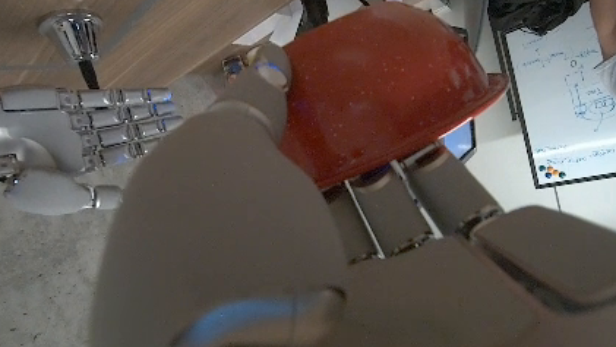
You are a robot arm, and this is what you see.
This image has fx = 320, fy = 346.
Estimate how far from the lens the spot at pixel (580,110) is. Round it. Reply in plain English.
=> The spot at pixel (580,110) sits about 161cm away.
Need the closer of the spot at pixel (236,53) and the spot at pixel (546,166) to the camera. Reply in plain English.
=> Pretty sure it's the spot at pixel (236,53).
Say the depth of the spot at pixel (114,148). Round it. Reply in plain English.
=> Its depth is about 35cm.
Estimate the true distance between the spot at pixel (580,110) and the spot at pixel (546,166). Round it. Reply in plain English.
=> About 28cm.
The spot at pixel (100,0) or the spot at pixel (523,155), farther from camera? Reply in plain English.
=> The spot at pixel (523,155) is the more distant one.
